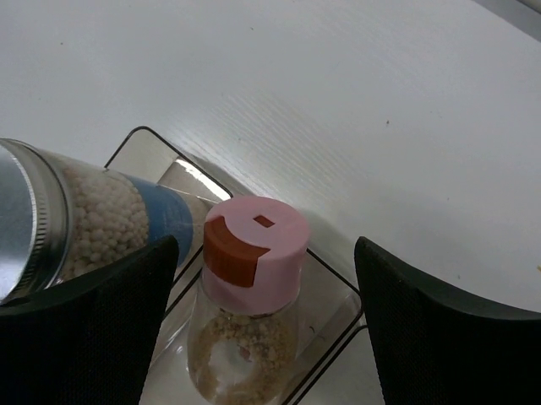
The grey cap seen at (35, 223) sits 9 centimetres from the gripper's fingertips.
